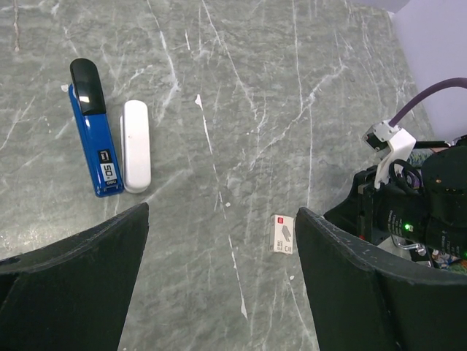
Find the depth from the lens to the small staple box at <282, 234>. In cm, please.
40.9 centimeters
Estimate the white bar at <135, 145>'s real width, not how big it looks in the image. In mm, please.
33 millimeters
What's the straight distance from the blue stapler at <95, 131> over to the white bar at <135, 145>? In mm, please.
43 millimeters
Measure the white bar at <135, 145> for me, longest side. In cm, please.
10.7 centimeters
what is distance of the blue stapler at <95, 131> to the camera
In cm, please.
31.0 centimeters
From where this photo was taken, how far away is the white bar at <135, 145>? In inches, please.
12.9 inches
